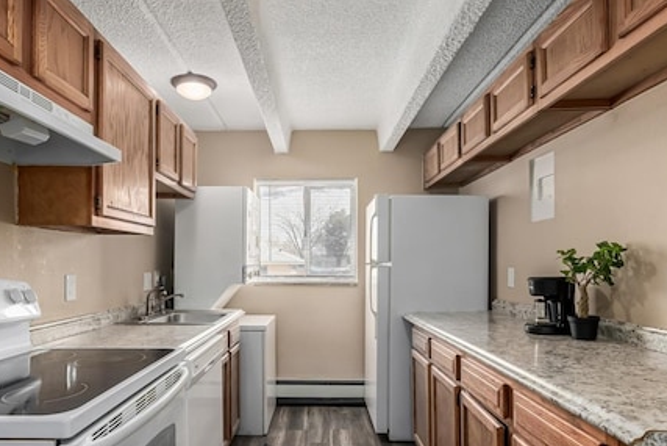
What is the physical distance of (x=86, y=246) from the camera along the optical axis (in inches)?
94.1

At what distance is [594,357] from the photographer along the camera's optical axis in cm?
165

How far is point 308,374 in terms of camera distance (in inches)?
168

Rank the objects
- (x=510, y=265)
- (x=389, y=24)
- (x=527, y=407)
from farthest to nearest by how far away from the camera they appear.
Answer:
(x=510, y=265)
(x=389, y=24)
(x=527, y=407)

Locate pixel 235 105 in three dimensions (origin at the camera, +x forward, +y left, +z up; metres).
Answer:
(3.75, 0.77, 0.90)

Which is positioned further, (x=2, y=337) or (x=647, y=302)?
(x=647, y=302)

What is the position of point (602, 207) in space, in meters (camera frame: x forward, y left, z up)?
(2.20, -1.18, 0.06)

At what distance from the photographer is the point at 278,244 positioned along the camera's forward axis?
14.8 ft

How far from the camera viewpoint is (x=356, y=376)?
4.27 meters

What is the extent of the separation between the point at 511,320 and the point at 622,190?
109cm

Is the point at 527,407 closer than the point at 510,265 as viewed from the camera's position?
Yes

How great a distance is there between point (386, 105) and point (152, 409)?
9.79ft

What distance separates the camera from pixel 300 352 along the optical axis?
4.28m

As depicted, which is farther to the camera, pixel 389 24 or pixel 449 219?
pixel 449 219

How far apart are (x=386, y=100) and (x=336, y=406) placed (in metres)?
2.60

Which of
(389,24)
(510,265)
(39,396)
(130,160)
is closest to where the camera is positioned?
(39,396)

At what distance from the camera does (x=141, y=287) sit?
10.5 feet

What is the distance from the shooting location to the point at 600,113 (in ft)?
7.26

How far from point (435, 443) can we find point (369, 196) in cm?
234

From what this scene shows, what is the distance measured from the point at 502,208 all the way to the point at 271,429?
7.64 feet

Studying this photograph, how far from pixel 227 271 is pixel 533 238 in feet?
6.70

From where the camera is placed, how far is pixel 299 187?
4.52m

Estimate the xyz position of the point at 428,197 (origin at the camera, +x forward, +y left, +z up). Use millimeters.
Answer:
(3461, -668, 168)
